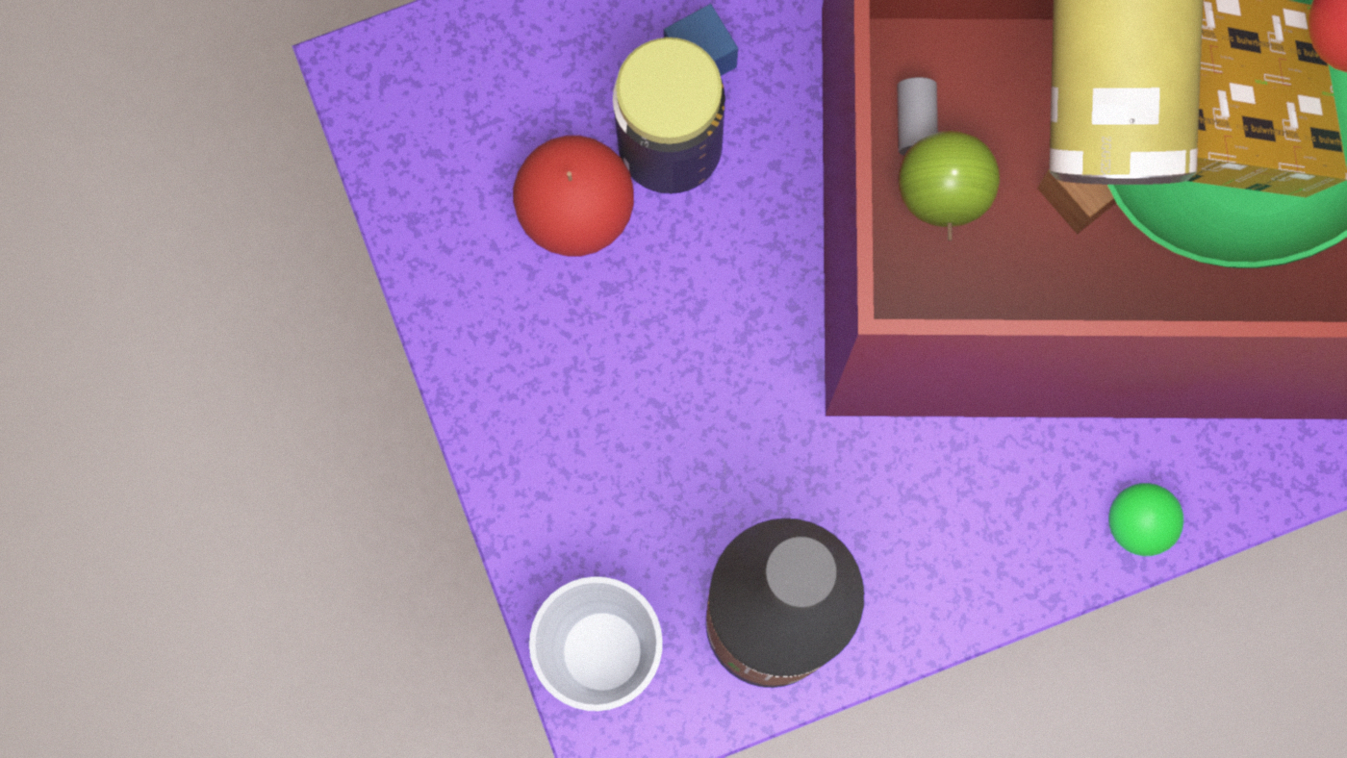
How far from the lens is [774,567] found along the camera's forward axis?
31.39 inches

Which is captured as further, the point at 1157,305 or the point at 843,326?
the point at 1157,305

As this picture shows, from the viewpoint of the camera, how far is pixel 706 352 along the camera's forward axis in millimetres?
1125

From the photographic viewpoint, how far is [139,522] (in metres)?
1.770

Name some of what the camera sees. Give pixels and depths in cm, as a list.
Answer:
- cup (596, 644): 108.6 cm
- bottle (782, 602): 79.9 cm

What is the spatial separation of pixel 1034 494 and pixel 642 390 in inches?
9.53

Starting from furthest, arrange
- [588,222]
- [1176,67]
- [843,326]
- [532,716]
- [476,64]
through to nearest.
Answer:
[532,716] → [476,64] → [588,222] → [843,326] → [1176,67]

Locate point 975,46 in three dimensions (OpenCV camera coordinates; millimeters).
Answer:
(188, -207, 1159)

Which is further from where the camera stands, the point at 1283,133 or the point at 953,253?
the point at 953,253

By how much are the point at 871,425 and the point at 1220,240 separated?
230mm

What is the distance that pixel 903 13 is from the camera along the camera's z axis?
1156mm

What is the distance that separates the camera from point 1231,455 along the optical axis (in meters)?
1.110

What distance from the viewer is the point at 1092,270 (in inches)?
44.49

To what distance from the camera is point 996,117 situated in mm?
1150

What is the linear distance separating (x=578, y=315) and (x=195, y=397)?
77.9 cm

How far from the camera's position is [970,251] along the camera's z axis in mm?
1133

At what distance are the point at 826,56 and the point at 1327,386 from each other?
0.346 meters

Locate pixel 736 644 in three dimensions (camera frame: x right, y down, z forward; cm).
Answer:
(3.0, 12.8, 89.8)
